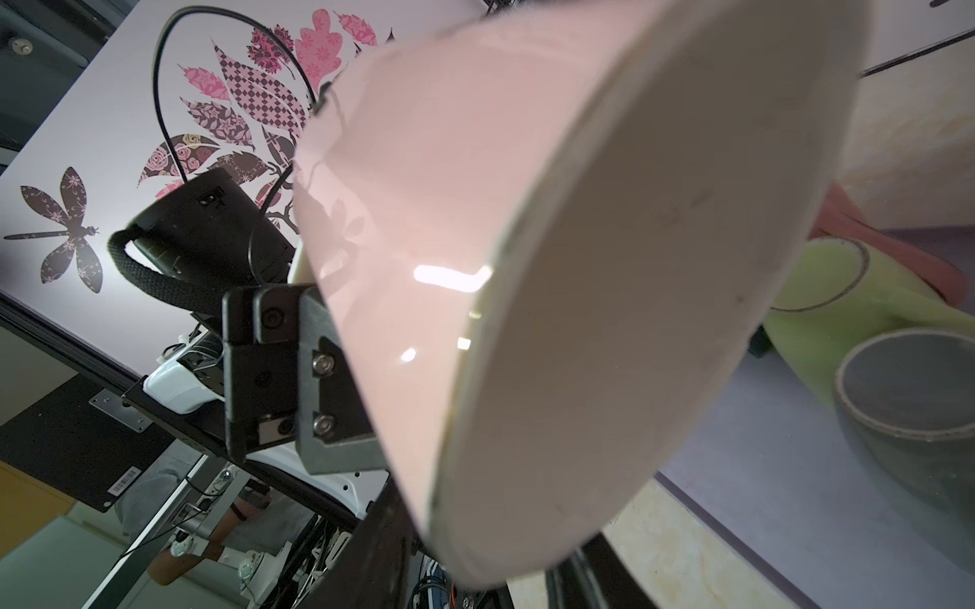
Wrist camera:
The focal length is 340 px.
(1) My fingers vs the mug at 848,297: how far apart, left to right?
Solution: Right by 210 mm
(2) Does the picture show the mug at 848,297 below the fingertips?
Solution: No
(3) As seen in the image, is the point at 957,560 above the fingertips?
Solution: No
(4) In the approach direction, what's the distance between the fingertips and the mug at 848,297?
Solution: ~111 mm
